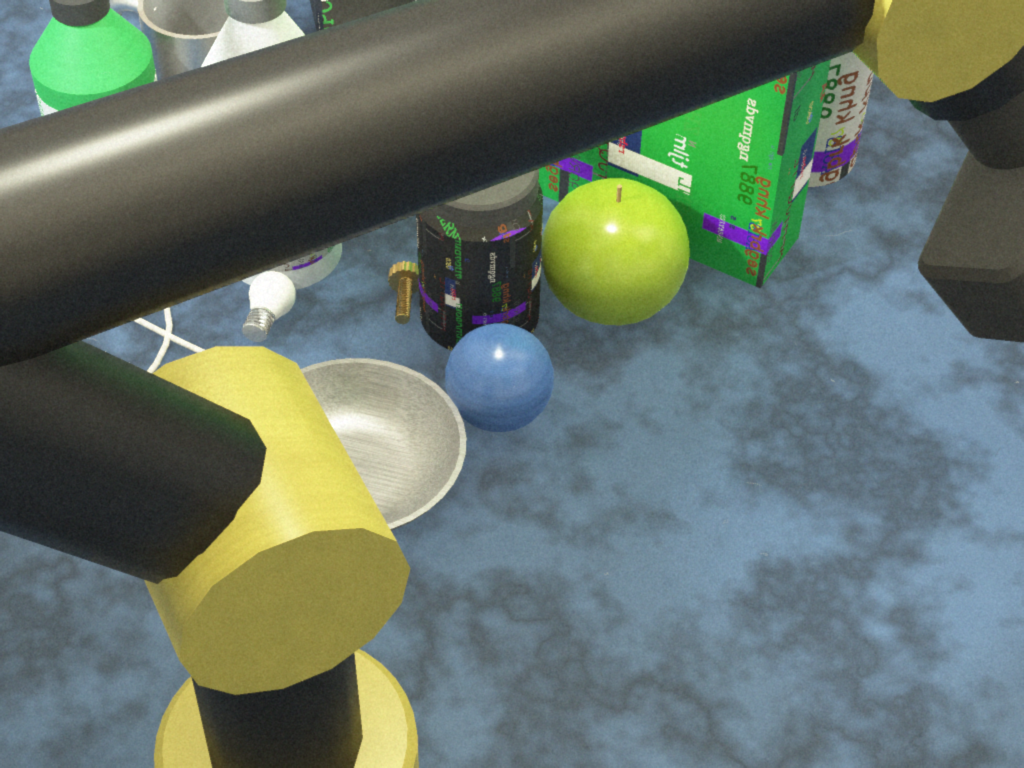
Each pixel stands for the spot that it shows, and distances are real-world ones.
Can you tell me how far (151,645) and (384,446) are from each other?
154 mm

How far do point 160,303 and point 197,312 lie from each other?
1.455ft

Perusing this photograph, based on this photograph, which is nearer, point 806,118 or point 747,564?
point 747,564

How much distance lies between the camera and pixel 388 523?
2.789 feet

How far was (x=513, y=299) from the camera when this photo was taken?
90.7 cm

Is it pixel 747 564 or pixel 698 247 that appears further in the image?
pixel 698 247

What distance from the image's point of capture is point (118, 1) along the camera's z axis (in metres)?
1.008

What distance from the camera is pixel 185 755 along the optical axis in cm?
73.9

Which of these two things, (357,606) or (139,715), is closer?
(357,606)

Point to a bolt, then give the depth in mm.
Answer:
[404,288], 953 mm

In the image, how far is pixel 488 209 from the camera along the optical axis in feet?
2.812

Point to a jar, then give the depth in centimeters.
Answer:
(481, 260), 87.8 centimeters

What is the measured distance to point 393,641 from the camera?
81.9 cm

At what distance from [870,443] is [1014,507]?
0.077m

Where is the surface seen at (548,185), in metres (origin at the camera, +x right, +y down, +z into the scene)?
(0.021, -0.113, 1.013)

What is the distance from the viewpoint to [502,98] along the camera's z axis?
556 millimetres

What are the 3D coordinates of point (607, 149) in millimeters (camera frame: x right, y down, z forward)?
(52, -128, 968)

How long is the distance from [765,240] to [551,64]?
402 millimetres

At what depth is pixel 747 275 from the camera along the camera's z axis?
97.2 cm
